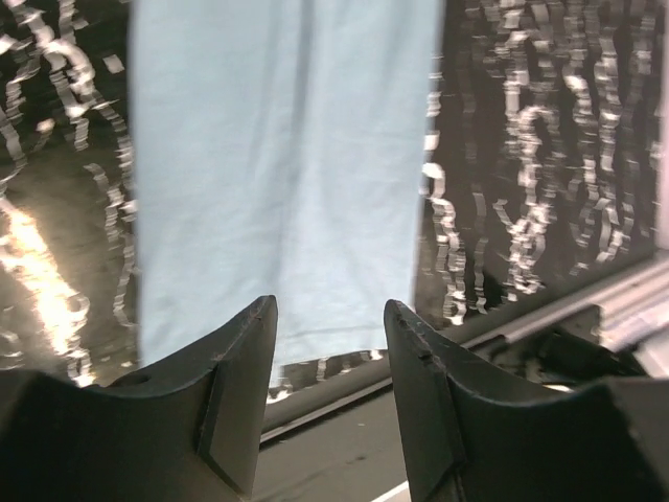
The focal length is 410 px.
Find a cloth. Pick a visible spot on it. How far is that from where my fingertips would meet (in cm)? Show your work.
Where the fingertips would meet: pixel (330, 307), depth ≈ 14.9 cm
Cloth: pixel (277, 112), depth ≈ 31.4 cm
Forward = object depth − fingertip depth = 31.4 − 14.9 = 16.5 cm
Right of the fingertips ≈ -4.3 cm
Down from the fingertips ≈ -12.9 cm
Straight-line distance = √(forward² + right² + down²) = √(16.5² + (-4.3)² + (-12.9)²) = 21.4 cm
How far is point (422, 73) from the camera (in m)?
0.367
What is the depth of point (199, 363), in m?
0.084
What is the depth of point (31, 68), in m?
0.251
